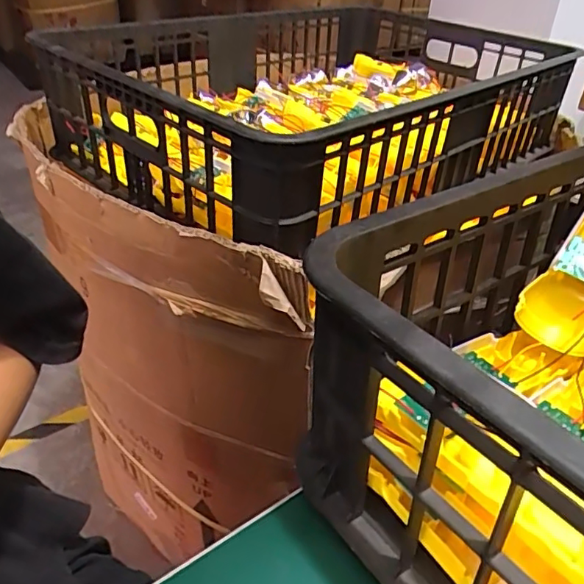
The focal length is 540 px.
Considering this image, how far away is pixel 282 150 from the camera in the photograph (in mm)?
370

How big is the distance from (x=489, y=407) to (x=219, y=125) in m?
0.30

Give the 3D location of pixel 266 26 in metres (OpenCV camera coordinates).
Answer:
(-0.036, -0.373, 0.751)

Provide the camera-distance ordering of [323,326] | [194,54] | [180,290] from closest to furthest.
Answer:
[323,326] < [180,290] < [194,54]

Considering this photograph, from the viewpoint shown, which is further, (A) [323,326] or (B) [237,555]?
(B) [237,555]

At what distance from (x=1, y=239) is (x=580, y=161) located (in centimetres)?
33.6

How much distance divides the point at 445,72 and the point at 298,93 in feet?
0.73

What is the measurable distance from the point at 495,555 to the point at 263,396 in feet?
1.13

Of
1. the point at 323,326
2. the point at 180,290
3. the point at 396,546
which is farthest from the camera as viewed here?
the point at 180,290

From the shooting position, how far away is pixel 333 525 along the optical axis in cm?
26.4

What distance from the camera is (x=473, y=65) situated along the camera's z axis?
2.591ft

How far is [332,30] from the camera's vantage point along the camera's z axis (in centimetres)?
85.1

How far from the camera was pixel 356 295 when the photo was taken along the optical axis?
0.20 metres

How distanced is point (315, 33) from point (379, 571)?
79.0 centimetres

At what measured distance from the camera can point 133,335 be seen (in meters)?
0.56

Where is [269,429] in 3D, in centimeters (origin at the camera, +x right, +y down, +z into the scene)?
(-2.2, 13.7, 54.0)

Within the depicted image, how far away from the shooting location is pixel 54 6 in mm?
2369

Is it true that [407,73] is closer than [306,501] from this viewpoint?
No

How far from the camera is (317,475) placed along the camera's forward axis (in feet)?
0.93

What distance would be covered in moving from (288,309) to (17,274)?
0.616 feet

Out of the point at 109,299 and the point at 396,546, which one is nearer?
the point at 396,546

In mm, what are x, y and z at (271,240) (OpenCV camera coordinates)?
(-16, -40, 415)

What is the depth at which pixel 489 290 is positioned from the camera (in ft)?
1.10
